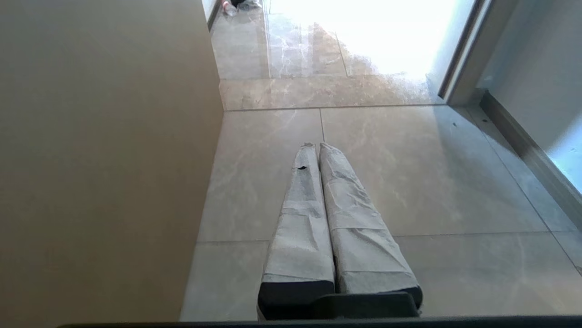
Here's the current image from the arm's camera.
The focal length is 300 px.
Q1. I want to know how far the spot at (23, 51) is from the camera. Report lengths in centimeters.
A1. 31.1

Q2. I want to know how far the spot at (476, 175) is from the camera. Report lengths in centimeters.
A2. 97.8

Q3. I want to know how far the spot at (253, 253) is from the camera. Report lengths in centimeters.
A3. 80.8

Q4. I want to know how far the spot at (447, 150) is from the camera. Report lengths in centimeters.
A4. 106.1

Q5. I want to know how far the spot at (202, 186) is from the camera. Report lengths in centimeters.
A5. 90.5

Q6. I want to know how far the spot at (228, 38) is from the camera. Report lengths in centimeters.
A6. 173.7

